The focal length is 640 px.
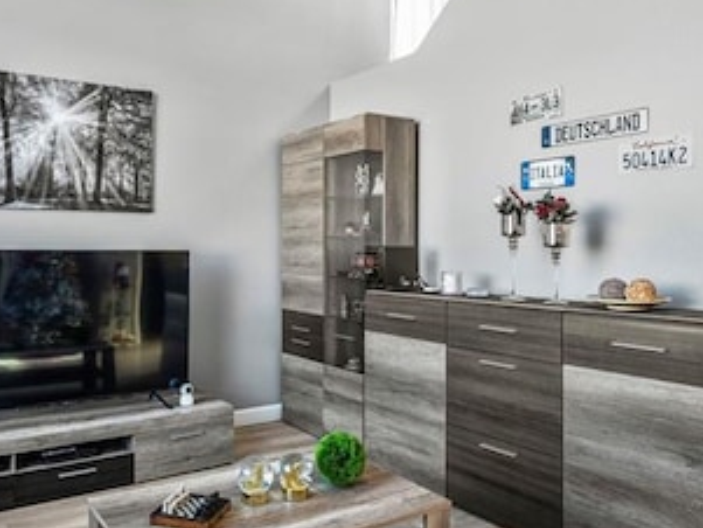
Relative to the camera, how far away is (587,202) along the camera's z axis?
3.18 meters

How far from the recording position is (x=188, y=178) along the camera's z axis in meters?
4.00

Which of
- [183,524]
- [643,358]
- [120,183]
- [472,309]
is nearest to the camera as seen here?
[183,524]

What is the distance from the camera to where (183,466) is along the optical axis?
3416mm

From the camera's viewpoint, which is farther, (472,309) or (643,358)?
(472,309)

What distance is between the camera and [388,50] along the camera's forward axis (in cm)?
500

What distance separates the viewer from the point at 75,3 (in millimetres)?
3505

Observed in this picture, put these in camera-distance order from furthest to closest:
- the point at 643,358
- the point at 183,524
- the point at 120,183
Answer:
1. the point at 120,183
2. the point at 643,358
3. the point at 183,524

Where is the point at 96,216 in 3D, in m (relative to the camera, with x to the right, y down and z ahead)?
(-1.53, -0.29, 3.62)

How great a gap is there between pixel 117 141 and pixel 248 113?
967 mm

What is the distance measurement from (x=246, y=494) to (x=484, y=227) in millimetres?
2213

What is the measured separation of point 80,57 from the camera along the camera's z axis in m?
3.53

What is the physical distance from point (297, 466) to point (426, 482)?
1254 millimetres

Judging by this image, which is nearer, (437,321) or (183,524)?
(183,524)

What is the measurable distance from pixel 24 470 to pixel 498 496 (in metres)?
2.19

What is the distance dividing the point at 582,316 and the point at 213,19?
2929 mm

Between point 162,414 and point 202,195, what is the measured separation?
4.76 feet

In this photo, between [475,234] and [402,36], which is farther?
[402,36]

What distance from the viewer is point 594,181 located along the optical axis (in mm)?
3150

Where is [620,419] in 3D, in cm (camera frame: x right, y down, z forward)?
(95, 56, 253)

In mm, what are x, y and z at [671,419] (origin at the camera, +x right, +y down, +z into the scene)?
(1074, 529, 2413)

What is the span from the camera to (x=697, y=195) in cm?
280

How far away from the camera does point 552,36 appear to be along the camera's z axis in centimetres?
328
